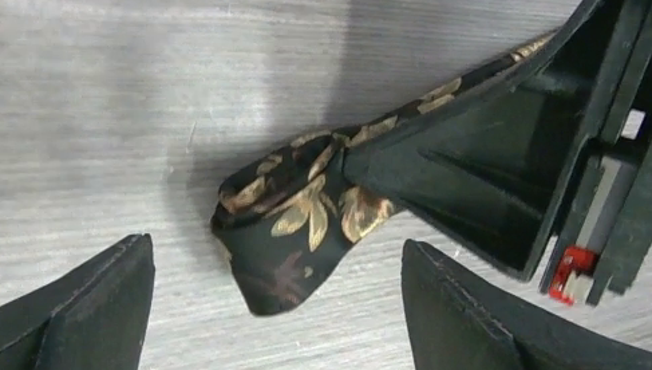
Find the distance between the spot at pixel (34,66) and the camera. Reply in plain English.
Maybe 17.8 centimeters.
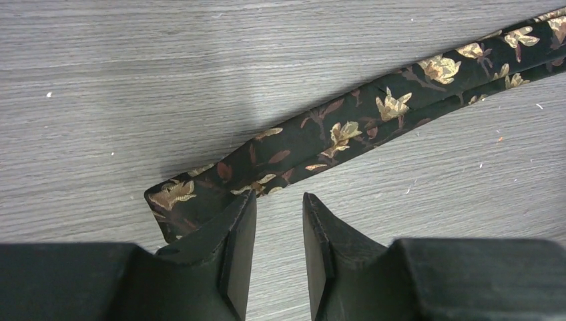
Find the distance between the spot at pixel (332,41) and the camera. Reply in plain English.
Maybe 19.7 centimeters.
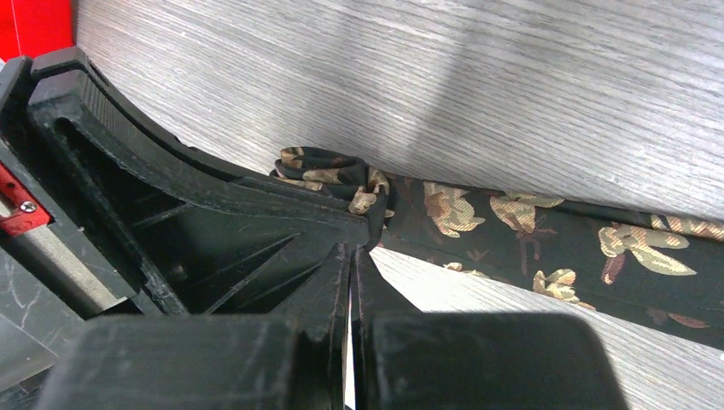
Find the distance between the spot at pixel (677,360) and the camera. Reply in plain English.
Maybe 16.2 centimeters.
